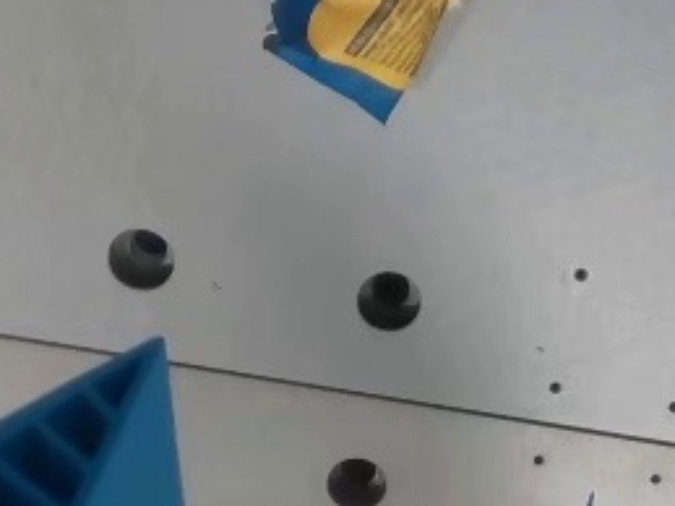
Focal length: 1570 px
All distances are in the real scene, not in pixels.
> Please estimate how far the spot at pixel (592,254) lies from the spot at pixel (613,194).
1.9cm
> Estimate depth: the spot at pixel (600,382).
45.9cm
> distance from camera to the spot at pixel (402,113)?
43.3cm
